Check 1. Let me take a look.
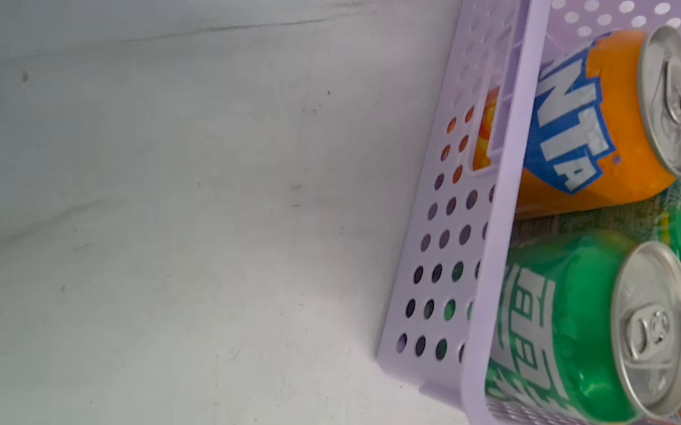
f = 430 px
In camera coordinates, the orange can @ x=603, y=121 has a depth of sixteen centimetres.
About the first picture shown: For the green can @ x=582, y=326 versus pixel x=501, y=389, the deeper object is pixel x=501, y=389.
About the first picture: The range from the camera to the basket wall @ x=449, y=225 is eighteen centimetres.
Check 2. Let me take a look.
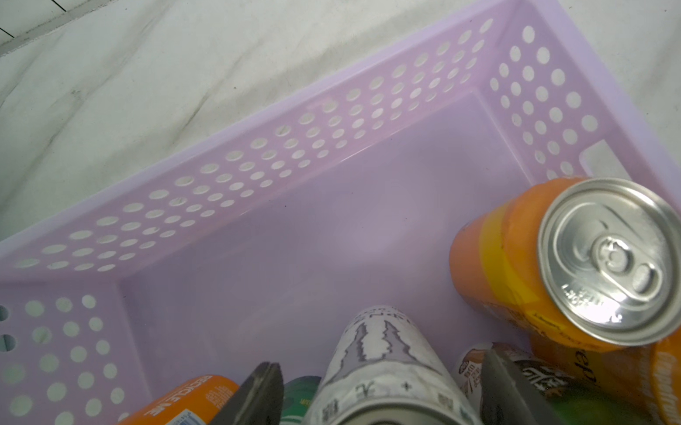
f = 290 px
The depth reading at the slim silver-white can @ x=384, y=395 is seven centimetres.
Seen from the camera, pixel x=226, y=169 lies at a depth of seventeen centimetres.
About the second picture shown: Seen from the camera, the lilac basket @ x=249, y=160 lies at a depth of seventeen centimetres.
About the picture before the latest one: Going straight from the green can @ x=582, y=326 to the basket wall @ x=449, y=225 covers seven centimetres.
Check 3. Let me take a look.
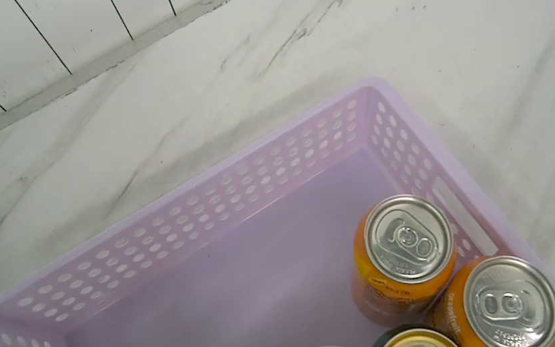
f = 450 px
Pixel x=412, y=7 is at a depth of forty-eight centimetres.
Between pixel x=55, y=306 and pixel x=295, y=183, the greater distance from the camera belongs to pixel x=295, y=183.
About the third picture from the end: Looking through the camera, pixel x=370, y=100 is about twenty-two centimetres away.
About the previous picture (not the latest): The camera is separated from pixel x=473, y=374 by sixteen centimetres.
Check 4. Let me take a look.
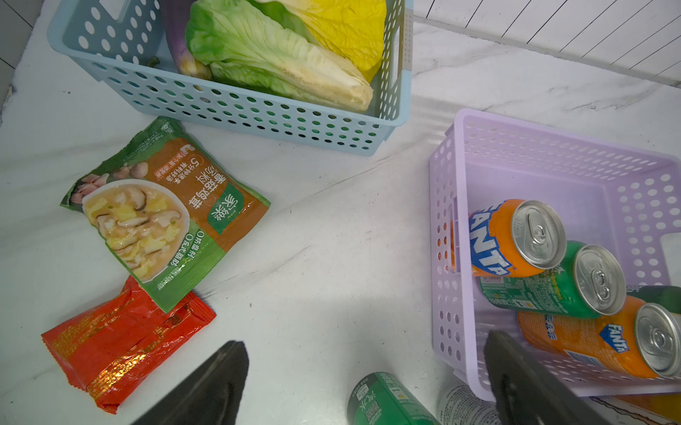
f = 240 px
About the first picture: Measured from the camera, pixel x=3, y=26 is seventeen centimetres away.
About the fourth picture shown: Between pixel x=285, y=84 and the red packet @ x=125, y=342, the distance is twenty-five centimetres.
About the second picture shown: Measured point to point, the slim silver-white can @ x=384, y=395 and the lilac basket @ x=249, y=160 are thirteen centimetres apart.
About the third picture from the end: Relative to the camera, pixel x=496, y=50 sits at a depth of eighteen centimetres.
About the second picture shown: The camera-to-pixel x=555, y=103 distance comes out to sixteen centimetres.
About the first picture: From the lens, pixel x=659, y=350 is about fourteen centimetres away.
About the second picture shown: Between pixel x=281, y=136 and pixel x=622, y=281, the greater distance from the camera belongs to pixel x=281, y=136.
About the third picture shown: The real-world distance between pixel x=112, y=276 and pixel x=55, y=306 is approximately four centimetres.
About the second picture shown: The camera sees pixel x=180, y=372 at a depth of twenty-one centimetres.
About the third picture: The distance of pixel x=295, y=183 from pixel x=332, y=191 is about three centimetres.
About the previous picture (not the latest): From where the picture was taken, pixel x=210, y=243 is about thirty-eight centimetres away.
